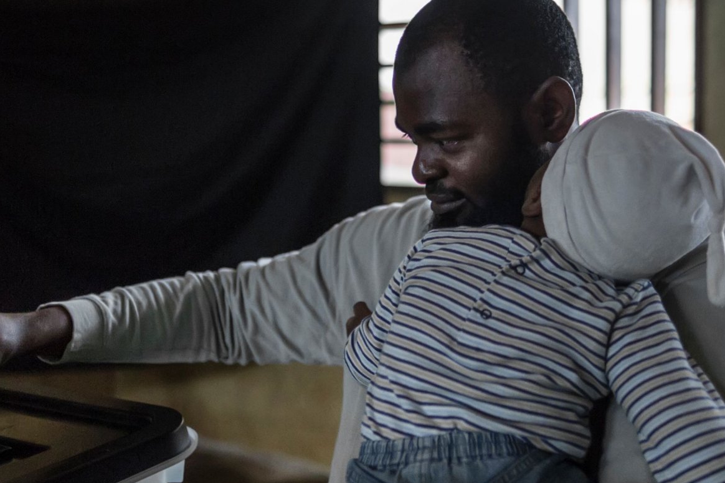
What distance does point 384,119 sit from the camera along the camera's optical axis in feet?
13.5

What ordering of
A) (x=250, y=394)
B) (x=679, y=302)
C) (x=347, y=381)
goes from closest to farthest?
(x=679, y=302) < (x=347, y=381) < (x=250, y=394)

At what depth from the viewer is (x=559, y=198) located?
104 cm

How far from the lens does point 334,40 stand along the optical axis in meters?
3.36

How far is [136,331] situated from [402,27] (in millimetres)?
2578

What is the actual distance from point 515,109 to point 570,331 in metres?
0.32

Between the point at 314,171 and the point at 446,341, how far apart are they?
2.43 metres

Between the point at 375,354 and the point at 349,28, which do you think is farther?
the point at 349,28

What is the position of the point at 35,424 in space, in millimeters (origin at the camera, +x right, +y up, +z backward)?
(-461, -259, -1427)

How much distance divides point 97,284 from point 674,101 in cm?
221

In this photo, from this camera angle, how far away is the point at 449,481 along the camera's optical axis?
3.37 ft

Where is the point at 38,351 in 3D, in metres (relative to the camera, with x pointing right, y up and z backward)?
(-0.46, -0.16, -1.43)

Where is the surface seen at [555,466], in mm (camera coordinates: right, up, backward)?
(209, -243, -1032)

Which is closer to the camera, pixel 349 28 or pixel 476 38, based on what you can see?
pixel 476 38

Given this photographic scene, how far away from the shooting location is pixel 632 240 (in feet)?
3.26

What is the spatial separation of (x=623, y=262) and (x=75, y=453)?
742 mm

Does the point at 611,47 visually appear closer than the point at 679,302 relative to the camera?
No

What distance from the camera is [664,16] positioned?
3.15 metres

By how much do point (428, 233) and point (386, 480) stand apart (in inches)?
13.3

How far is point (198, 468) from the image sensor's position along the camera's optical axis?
4.32 metres

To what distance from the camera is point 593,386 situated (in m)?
1.05

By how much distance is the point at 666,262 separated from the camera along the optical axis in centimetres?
102

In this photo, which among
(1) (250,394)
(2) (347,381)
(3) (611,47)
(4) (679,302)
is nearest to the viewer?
(4) (679,302)
